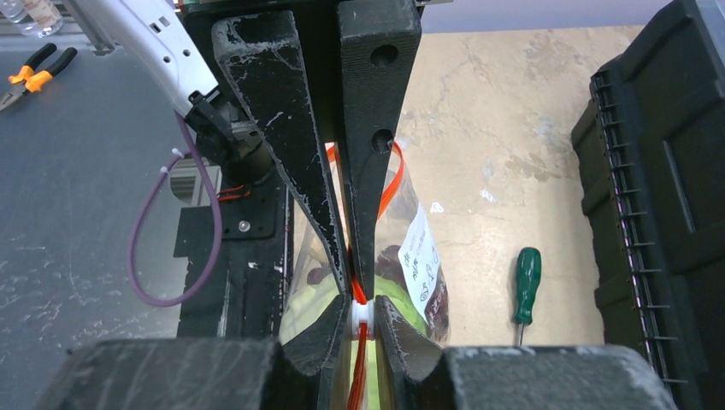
Q1. 13 inches forward along the gripper axis — would that still leave it short of the green-handled screwdriver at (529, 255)? Answer yes or no.
A1. no

Q2. Is the green-handled screwdriver to the gripper's left or to its right? Use a full sentence.
A2. In this image, the green-handled screwdriver sits on the gripper's right.

